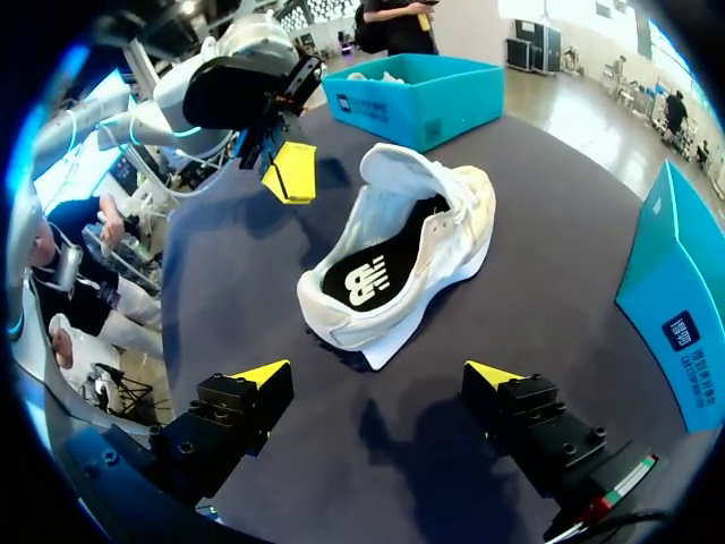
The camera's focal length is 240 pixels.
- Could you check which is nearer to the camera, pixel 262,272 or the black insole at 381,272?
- Should be the black insole at 381,272.
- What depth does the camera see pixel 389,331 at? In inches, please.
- 8.4 inches from the camera.
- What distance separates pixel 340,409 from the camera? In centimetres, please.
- Roughly 22.6 centimetres.
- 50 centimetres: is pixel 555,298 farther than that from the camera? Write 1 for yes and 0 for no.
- 0
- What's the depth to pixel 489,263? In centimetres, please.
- Pixel 489,263 sits about 27.1 centimetres away.
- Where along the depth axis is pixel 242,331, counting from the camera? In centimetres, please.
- 29.9 centimetres, roughly.
